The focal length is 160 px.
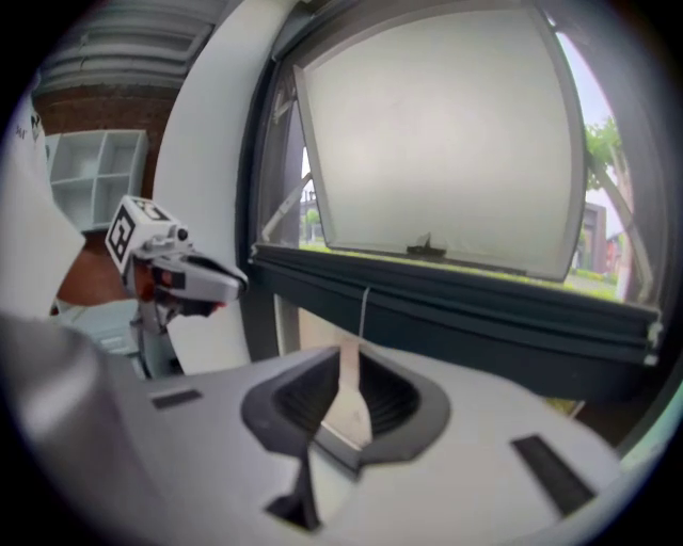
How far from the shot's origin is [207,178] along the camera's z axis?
346 mm

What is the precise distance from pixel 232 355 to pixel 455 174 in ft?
2.97

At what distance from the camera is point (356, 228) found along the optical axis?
1.937 ft

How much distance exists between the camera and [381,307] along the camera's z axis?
7.95 inches

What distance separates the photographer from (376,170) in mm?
447

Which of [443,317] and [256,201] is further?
[256,201]

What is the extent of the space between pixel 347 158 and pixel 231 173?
1.255 ft

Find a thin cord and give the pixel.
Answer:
[363, 311]

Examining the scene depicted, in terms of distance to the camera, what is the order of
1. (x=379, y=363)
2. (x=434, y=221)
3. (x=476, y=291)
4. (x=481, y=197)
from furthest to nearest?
1. (x=434, y=221)
2. (x=481, y=197)
3. (x=476, y=291)
4. (x=379, y=363)

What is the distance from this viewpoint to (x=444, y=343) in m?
0.16

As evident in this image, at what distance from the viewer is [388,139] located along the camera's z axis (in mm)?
378

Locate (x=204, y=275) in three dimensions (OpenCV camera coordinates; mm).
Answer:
(-141, 8, 132)

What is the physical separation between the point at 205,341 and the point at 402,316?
595 mm

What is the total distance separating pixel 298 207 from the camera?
605 millimetres

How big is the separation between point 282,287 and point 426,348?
1.037ft

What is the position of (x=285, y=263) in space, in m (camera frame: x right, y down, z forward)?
(-0.125, -0.008, 0.329)

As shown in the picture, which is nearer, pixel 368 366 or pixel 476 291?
pixel 368 366

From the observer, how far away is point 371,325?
21.8 centimetres
